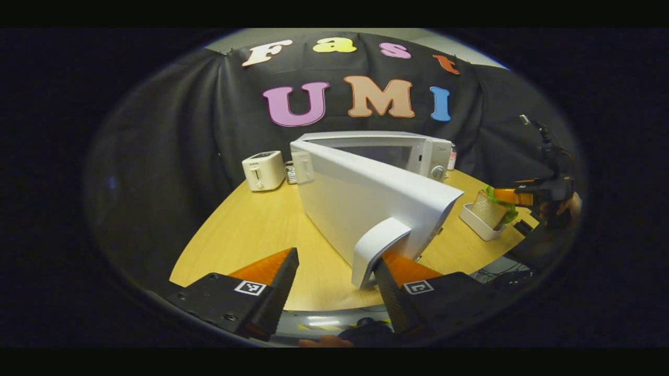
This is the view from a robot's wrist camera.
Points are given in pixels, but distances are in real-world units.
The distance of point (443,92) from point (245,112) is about 110.2 centimetres.
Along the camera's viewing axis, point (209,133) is 61.0 centimetres out.
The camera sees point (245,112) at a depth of 65.0 centimetres.
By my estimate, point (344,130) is 76.1 centimetres from the camera.
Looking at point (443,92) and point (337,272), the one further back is point (443,92).
